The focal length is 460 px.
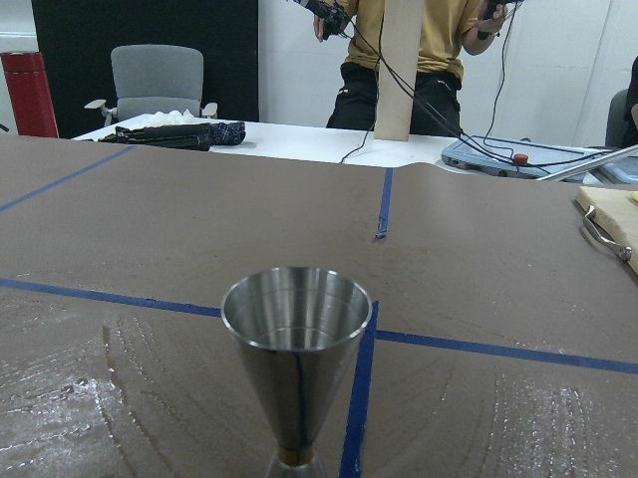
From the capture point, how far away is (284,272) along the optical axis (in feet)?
0.532

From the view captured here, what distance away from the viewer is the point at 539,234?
487 millimetres

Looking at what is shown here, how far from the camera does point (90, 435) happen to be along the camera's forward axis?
9.38 inches

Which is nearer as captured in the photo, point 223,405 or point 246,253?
point 223,405

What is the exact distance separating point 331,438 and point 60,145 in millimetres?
686

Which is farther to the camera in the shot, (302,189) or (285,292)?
(302,189)

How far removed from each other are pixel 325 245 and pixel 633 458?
282 millimetres

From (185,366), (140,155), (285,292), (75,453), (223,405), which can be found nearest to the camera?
(285,292)

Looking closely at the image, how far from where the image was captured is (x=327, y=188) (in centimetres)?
59.2

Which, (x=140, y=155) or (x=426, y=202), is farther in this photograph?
(x=140, y=155)

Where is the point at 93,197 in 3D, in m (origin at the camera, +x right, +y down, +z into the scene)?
(-0.261, -0.051, 0.535)

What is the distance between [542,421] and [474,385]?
0.041 m

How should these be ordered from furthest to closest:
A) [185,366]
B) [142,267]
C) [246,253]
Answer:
[246,253]
[142,267]
[185,366]

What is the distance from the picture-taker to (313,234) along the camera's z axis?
18.41 inches

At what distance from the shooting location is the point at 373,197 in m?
0.569

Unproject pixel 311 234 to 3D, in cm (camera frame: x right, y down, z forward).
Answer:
(-0.8, -0.7, 46.7)

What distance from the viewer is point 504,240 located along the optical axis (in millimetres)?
469

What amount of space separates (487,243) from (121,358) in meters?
0.347

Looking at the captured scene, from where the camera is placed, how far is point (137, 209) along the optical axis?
1.662 ft

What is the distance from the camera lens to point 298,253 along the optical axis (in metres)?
0.429

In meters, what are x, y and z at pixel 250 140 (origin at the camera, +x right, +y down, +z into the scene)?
(-0.179, -0.262, 1.204)

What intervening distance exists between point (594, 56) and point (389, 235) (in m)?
2.329

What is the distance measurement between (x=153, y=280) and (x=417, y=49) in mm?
1014
